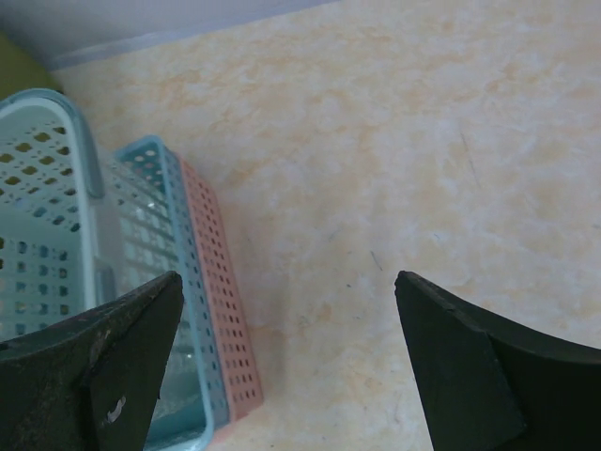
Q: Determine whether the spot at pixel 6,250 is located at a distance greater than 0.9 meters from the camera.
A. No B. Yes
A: A. No
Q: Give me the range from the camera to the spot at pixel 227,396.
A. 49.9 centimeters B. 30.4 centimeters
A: B. 30.4 centimeters
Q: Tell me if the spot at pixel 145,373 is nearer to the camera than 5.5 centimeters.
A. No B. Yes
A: A. No
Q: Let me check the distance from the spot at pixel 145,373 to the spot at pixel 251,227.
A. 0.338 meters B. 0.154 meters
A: A. 0.338 meters
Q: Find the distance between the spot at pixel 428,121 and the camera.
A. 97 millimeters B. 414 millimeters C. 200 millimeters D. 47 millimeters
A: B. 414 millimeters
